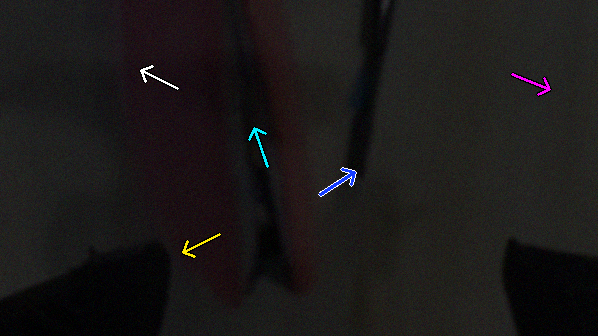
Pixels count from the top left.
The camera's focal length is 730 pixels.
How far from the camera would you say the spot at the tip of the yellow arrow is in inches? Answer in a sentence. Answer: The range from the camera to the spot at the tip of the yellow arrow is 14.9 inches.
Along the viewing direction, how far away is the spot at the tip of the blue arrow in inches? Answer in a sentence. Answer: The camera is separated from the spot at the tip of the blue arrow by 16.5 inches.
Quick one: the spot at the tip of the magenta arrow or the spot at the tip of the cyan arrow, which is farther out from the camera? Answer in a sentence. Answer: Depth comparison of the spot at the tip of the cyan arrow and the spot at the tip of the magenta arrow: the farther is the spot at the tip of the magenta arrow.
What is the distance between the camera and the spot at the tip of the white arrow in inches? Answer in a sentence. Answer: Relative to the camera, the spot at the tip of the white arrow sits at a depth of 14.0 inches.
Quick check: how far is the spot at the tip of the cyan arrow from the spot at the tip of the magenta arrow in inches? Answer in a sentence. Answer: The spot at the tip of the magenta arrow lies at a distance from the spot at the tip of the cyan arrow of about 8.2 inches.
